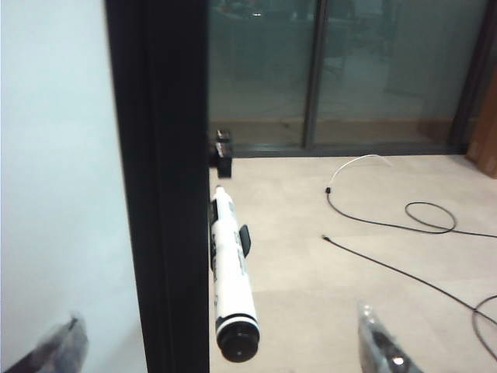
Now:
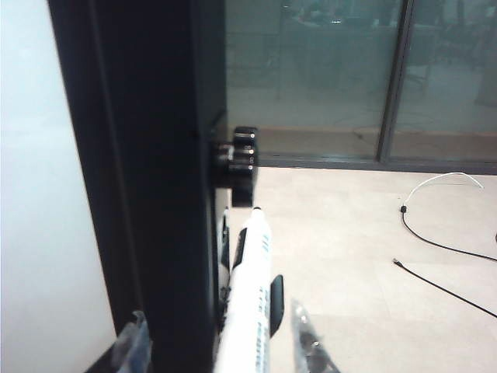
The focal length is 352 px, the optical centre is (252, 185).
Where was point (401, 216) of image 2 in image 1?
[327, 196]
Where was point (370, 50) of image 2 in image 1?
[291, 44]
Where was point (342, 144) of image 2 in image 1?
[270, 133]
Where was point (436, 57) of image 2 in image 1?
[348, 50]
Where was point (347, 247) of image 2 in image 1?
[281, 228]
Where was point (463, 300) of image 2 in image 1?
[382, 264]
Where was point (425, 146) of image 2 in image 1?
[344, 132]
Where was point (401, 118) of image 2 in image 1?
[321, 107]
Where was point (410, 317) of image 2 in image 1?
[339, 284]
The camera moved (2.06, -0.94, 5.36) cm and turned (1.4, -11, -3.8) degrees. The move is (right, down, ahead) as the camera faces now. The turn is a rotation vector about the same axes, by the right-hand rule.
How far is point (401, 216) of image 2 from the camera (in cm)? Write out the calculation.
Match in image 1: (327, 196)
Lens distortion: small
Corrected for the turn = (327, 196) rotated by (-1.4, 11, 3.8) degrees = (400, 213)
Shift in y = 213 - 216 = -3 px, too small to triangulate
Depth ≈ 178.0 cm
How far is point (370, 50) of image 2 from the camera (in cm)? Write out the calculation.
Match in image 1: (291, 44)
Lens distortion: small
Corrected for the turn = (291, 44) rotated by (-1.4, 11, 3.8) degrees = (371, 53)
Shift in y = 53 - 50 = 3 px, too small to triangulate
Depth ≈ 185.8 cm
